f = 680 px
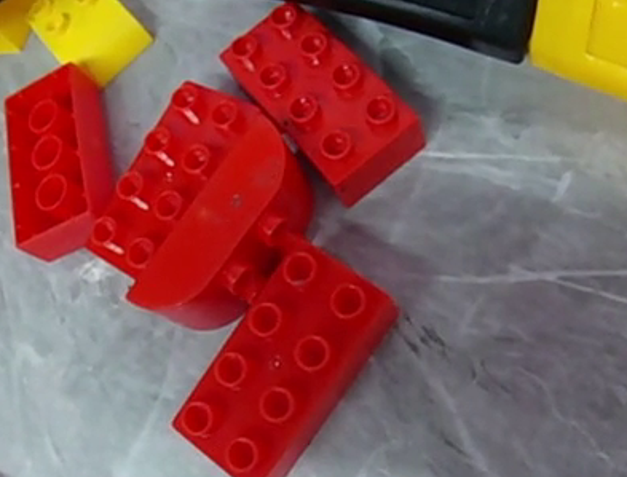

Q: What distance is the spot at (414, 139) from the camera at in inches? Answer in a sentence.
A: Its depth is about 7.8 inches.
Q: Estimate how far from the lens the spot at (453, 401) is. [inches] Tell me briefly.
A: Estimated at 7.1 inches.
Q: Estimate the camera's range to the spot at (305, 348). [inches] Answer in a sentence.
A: The camera is 6.9 inches from the spot at (305, 348).
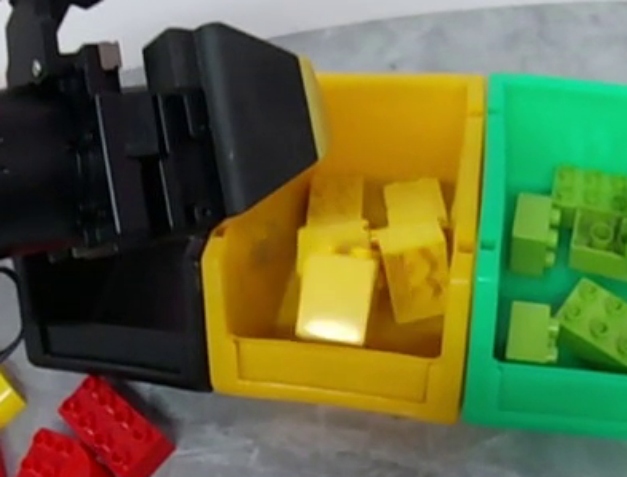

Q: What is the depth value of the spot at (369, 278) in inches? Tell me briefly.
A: 13.3 inches from the camera.
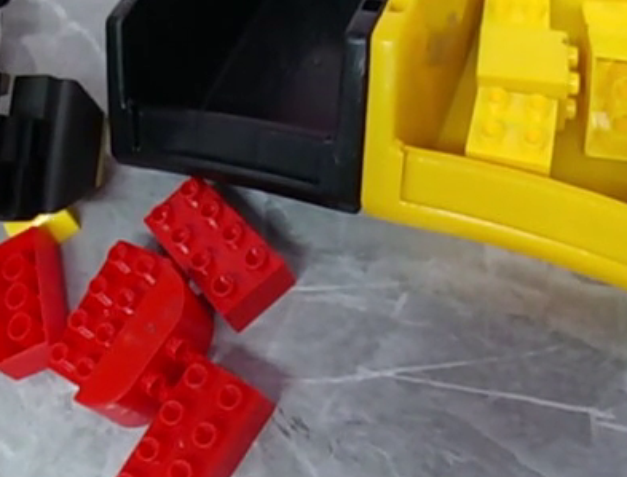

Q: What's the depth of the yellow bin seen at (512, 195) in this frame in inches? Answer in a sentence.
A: I'd say 8.8 inches.
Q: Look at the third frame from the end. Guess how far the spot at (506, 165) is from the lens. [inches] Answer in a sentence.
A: I'd estimate 7.8 inches.
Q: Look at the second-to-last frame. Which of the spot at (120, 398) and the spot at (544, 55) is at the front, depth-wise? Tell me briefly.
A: Going with the spot at (120, 398).
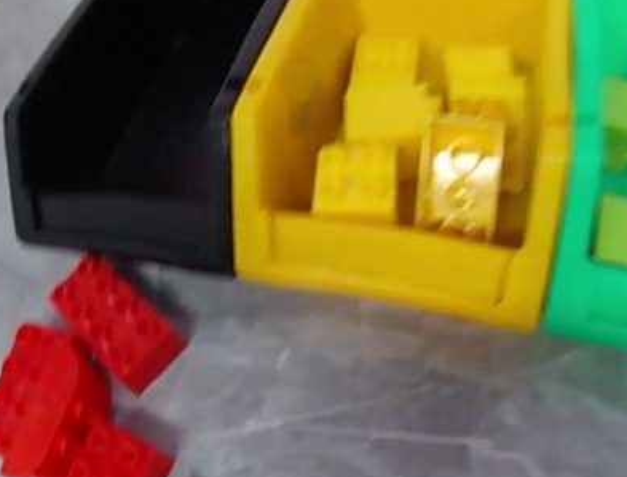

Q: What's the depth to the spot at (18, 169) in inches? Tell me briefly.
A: Somewhere near 11.5 inches.
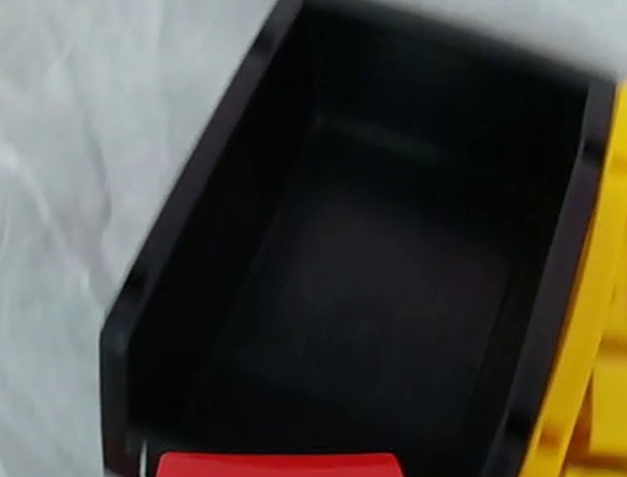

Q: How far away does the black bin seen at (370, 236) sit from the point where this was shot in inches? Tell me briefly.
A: Roughly 10.6 inches from the viewpoint.
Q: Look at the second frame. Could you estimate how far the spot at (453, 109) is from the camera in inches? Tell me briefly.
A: 14.5 inches or so.
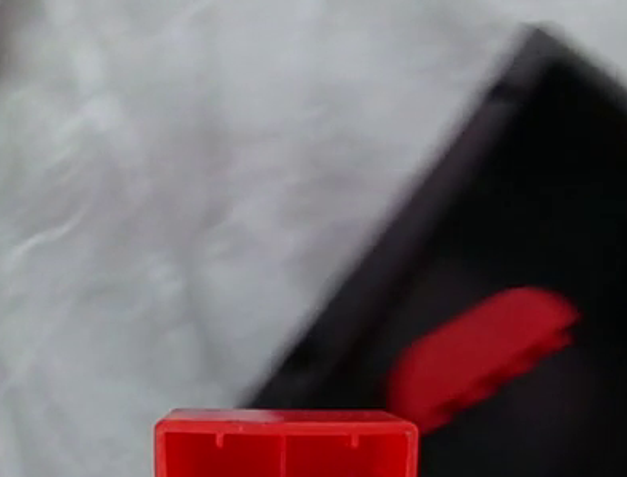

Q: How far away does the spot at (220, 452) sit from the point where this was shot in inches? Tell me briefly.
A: 2.9 inches from the camera.
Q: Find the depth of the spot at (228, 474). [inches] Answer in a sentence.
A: It's 2.9 inches away.
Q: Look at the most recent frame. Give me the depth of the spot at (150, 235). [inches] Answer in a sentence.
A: It's roughly 9.3 inches from the lens.
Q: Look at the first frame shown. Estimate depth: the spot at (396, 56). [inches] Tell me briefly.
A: Depth: 8.6 inches.
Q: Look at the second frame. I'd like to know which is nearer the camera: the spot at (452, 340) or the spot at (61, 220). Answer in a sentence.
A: That's the spot at (61, 220).
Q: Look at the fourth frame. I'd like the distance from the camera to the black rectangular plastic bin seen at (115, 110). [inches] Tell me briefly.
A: Depth: 14.0 inches.
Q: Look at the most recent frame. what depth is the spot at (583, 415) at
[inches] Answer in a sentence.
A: The depth is 8.5 inches.
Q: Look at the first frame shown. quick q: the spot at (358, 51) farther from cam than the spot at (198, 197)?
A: Yes
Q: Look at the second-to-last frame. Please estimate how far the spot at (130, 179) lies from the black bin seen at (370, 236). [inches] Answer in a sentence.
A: I'd say 4.3 inches.
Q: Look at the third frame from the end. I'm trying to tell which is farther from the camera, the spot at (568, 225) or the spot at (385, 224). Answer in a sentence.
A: The spot at (385, 224) is deeper.
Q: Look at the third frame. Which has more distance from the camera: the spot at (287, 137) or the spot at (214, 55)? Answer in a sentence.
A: It would be the spot at (214, 55).
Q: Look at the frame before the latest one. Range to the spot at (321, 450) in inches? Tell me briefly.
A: Around 9.3 inches.
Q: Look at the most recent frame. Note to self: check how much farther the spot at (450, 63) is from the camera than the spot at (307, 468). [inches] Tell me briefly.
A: Approximately 7.9 inches.
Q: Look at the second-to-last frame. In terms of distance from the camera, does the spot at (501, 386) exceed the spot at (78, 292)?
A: No
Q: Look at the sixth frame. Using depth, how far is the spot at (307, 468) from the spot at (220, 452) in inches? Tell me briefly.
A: 0.4 inches
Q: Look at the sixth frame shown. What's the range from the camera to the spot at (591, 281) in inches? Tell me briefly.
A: Maybe 9.3 inches.
